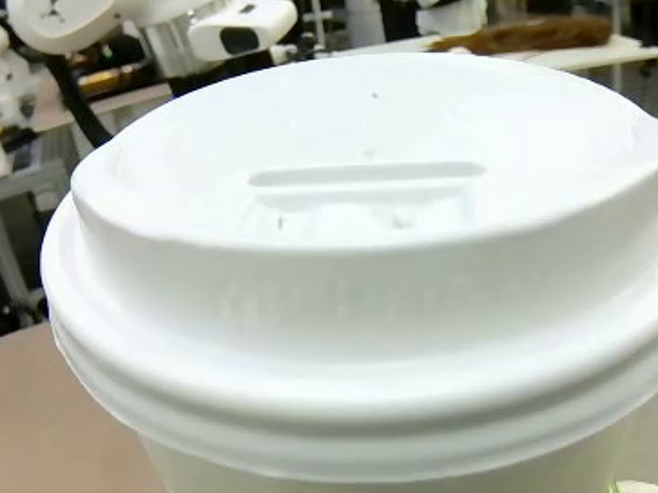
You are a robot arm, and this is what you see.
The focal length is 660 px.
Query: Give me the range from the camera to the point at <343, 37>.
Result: approximately 5.0 metres
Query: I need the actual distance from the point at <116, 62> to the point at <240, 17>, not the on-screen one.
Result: approximately 1.9 metres
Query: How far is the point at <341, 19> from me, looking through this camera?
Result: approximately 5.1 metres
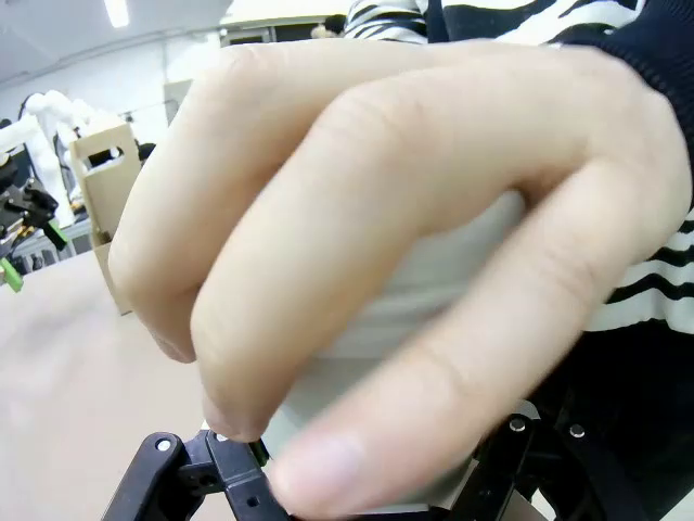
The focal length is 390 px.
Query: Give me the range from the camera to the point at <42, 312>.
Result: approximately 0.5 metres
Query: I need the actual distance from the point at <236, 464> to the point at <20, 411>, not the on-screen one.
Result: approximately 0.4 metres
